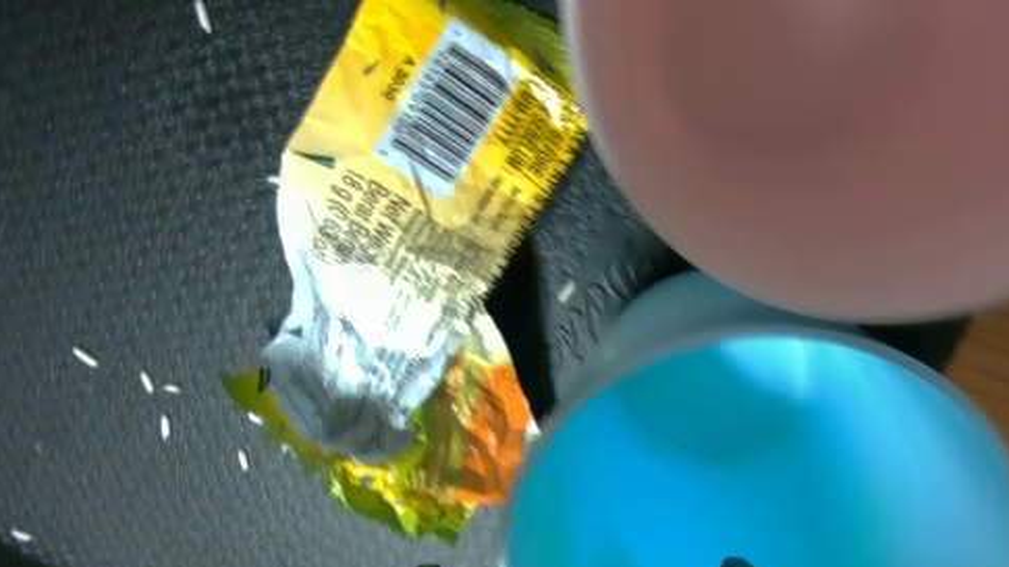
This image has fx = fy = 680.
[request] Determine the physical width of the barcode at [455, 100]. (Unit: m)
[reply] 0.017 metres
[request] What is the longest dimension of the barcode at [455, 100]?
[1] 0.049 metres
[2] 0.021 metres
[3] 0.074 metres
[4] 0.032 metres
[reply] 4
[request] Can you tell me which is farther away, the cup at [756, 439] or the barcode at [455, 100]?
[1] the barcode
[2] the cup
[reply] 2
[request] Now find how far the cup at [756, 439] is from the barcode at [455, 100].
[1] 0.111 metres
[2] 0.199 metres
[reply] 1
